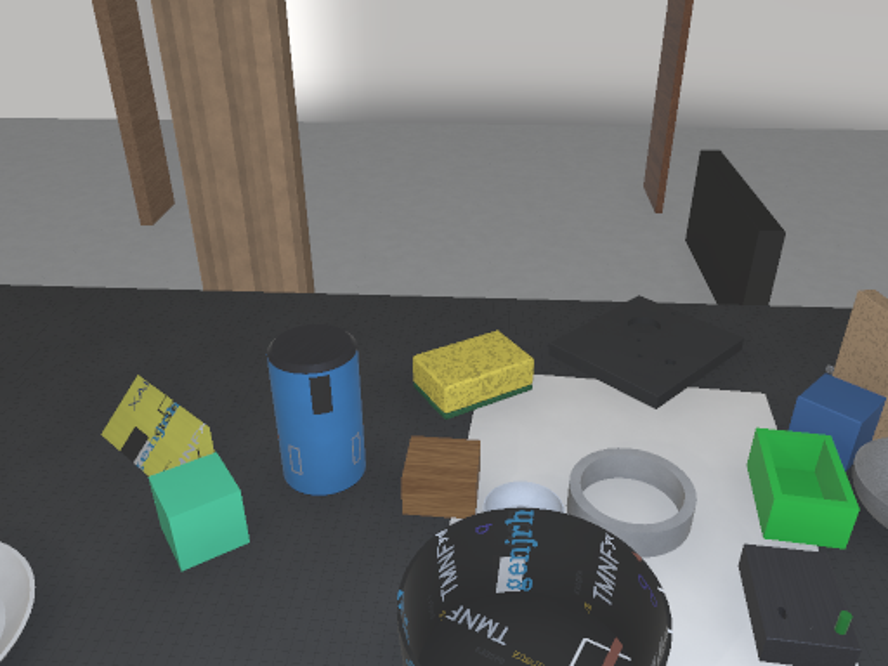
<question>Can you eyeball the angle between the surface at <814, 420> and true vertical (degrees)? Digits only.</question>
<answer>0</answer>
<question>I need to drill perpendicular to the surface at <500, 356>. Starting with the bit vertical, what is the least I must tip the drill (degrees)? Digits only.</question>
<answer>0</answer>
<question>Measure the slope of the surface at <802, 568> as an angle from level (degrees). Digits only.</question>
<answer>0</answer>
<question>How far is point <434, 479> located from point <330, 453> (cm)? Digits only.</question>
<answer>8</answer>
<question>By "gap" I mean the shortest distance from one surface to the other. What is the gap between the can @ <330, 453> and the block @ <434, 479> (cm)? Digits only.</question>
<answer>4</answer>
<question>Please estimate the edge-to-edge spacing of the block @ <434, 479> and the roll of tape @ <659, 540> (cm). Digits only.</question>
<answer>7</answer>
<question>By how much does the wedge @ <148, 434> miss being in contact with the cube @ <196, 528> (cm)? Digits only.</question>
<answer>3</answer>
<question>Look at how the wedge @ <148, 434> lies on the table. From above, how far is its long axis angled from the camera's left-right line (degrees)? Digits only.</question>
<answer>43</answer>
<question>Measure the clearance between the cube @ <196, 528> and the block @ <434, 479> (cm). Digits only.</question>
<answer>11</answer>
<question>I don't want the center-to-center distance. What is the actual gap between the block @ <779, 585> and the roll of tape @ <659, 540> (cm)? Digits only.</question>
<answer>4</answer>
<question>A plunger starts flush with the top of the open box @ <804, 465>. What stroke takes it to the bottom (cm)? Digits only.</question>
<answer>3</answer>
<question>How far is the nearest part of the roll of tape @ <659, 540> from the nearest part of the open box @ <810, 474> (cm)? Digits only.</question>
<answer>5</answer>
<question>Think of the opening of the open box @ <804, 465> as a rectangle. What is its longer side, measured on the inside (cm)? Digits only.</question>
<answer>7</answer>
